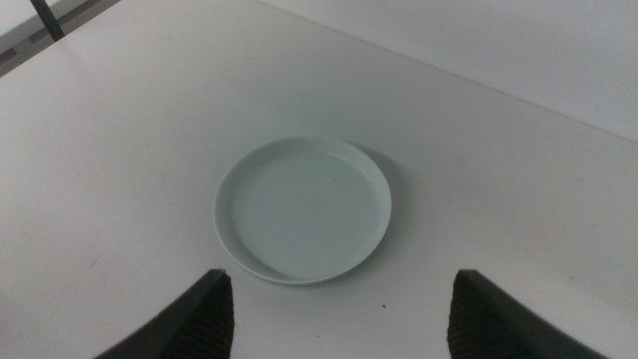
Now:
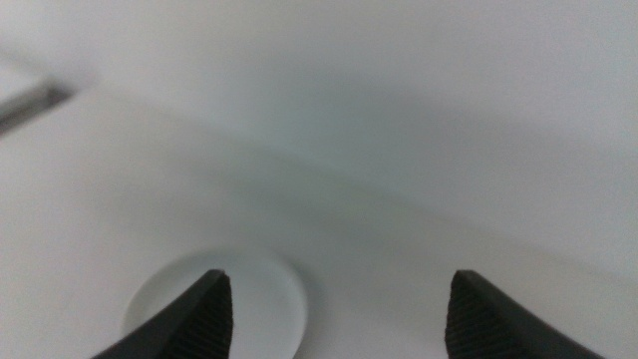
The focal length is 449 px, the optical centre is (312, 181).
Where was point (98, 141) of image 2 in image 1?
[173, 26]
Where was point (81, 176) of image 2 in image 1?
[160, 64]
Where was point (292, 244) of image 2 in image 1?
[375, 134]
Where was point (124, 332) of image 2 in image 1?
[217, 219]
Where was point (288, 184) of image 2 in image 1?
[370, 69]
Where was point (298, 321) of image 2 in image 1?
[383, 212]
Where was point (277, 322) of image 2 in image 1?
[362, 212]
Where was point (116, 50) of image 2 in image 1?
out of view
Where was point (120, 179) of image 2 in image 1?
[198, 67]
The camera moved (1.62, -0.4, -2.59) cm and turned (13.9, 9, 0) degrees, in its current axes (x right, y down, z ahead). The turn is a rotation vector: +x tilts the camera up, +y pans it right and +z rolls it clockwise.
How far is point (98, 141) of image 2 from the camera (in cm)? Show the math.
Match in image 1: (173, 26)
Lens distortion: small
Without the rotation = (173, 26) rotated by (-13.9, -9, 0) degrees = (101, 135)
Parallax in y = 135 - 141 = -6 px, too small to triangulate
Estimated depth ~ 73.4 cm
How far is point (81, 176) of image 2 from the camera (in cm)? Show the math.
Match in image 1: (160, 64)
Lens distortion: small
Without the rotation = (160, 64) rotated by (-13.9, -9, 0) degrees = (83, 172)
Parallax in y = 172 - 176 = -4 px, too small to triangulate
Estimated depth ~ 66.7 cm
